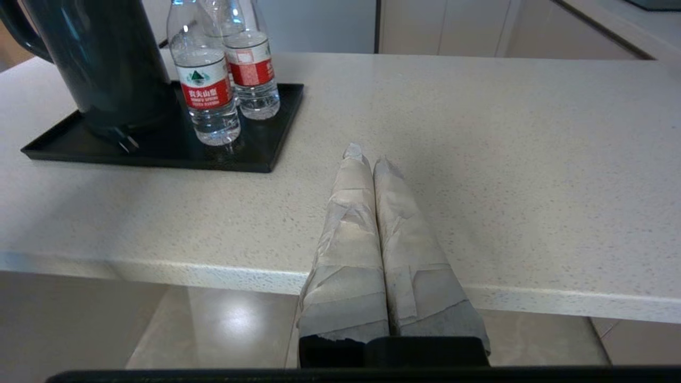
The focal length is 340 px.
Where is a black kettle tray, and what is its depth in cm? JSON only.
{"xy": [171, 147], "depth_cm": 49.0}
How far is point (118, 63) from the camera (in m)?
0.461
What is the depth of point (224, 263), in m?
0.345
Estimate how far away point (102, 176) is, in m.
0.448
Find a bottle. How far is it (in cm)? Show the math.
Pixel: (199, 59)
Edge pixels: (179, 78), (227, 64)
Size in pixels = √((227 − 179)² + (78 − 64)²) = 50 px
Real size ≈ 6.1 cm
Distance = focal length × real size / size in pixels = 340 × 6.1 / 50 = 41.5 cm
